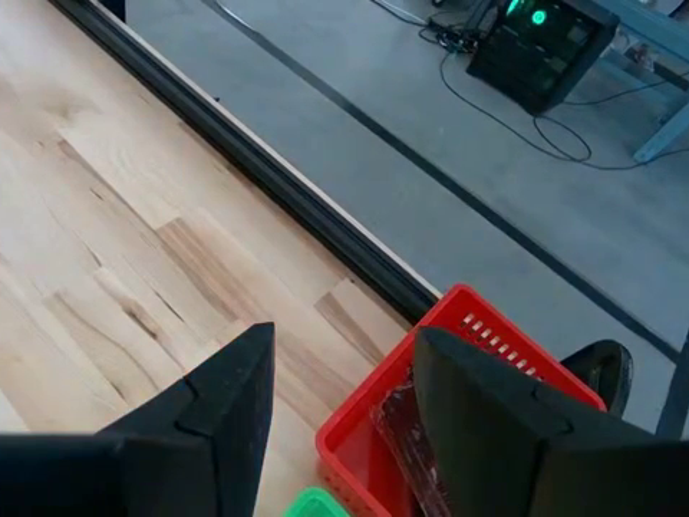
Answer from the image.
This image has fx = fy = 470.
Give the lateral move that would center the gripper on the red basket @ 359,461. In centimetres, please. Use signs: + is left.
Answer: -2.5
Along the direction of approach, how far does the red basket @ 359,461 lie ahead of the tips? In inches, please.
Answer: 4.8
